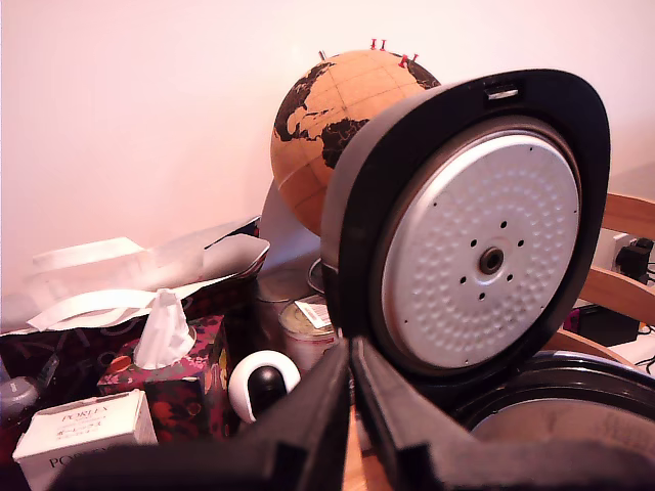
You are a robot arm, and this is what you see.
3D distance between the spot at pixel column 334, row 407 and the spot at pixel column 300, row 406: 0.8 centimetres
viewer distance to the spot at pixel column 405, row 472: 6.8 centimetres
camera depth of the spot at pixel column 389, row 403: 9.2 centimetres
the spot at pixel column 405, row 472 to the spot at pixel column 389, row 403 dist: 2.3 centimetres
